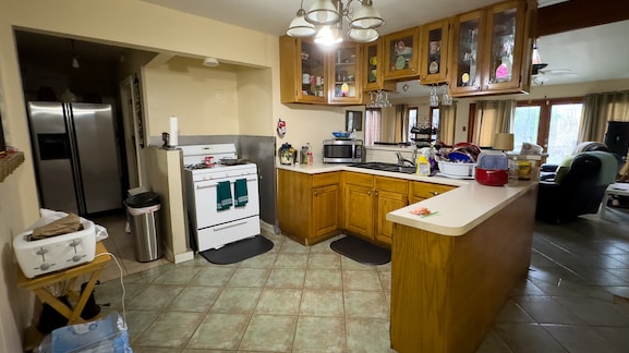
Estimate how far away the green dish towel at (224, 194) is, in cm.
282.2
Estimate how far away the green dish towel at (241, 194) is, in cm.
296.9
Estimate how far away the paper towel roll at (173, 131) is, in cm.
260.2
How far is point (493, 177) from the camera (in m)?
2.00
